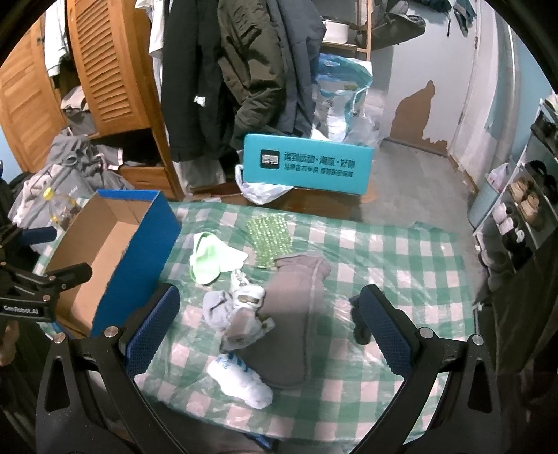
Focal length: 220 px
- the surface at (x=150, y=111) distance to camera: 66 cm
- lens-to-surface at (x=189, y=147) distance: 62 cm
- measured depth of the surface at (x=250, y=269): 38 cm
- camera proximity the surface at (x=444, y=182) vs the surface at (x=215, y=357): The surface at (x=215, y=357)
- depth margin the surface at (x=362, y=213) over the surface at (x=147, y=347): 88 cm
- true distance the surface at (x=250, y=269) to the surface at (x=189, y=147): 46 cm
